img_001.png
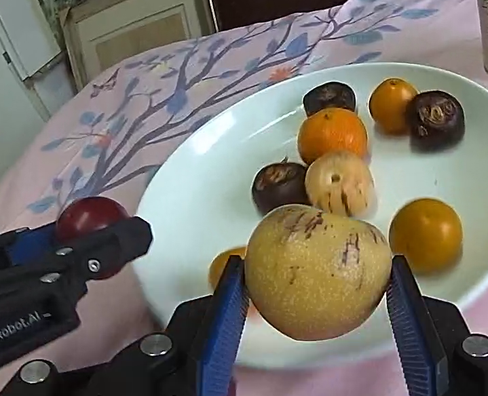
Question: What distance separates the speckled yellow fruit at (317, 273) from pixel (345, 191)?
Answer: 13.6 centimetres.

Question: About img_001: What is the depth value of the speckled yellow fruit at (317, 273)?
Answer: 10.3 centimetres.

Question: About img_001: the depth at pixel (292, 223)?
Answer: 11.2 centimetres.

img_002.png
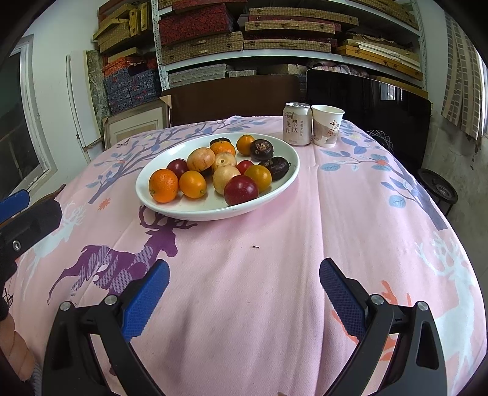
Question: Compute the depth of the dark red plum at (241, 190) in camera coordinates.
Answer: 20.7 centimetres.

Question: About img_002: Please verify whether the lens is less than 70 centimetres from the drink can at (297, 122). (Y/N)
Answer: Y.

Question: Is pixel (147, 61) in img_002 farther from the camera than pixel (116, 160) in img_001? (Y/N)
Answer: Y.

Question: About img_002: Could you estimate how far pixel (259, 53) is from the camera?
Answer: 84.0 centimetres.

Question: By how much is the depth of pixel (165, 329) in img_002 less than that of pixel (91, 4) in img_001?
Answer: 118.8 centimetres.

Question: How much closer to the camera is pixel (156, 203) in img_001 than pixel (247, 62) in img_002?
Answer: 69.9 centimetres.

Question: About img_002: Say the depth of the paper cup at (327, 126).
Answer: 33.5 centimetres.

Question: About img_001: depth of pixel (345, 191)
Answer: 23.2 centimetres.

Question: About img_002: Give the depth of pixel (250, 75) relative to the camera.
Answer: 96.8 centimetres.

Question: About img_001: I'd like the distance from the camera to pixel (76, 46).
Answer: 140.1 centimetres.

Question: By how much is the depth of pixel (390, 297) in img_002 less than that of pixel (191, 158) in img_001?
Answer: 21.4 centimetres.

